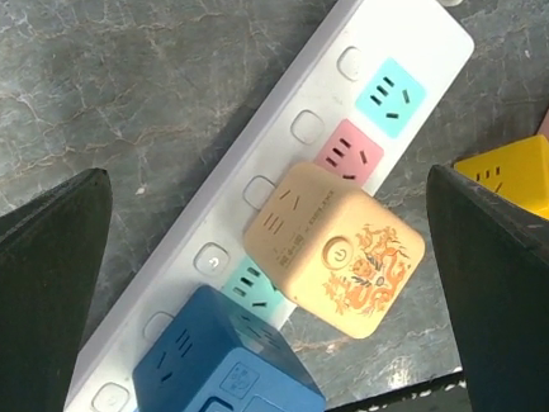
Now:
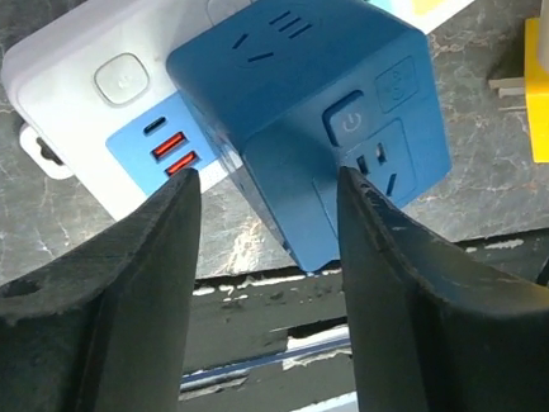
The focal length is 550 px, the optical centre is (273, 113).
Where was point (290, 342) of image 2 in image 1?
out of view
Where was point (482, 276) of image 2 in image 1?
on the gripper
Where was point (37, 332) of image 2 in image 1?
on the gripper
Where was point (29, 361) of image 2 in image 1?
on the gripper
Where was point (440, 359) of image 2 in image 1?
on the gripper
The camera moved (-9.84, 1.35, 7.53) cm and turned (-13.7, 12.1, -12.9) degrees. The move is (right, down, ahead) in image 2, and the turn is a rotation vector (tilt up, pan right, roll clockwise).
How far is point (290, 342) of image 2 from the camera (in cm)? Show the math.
Match in image 1: out of view, so can't triangulate
Depth by eye ≈ 32.9 cm
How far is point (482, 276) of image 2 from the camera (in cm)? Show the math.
Match in image 1: it moves with the camera, so can't triangulate
Depth by eye ≈ 7.9 cm
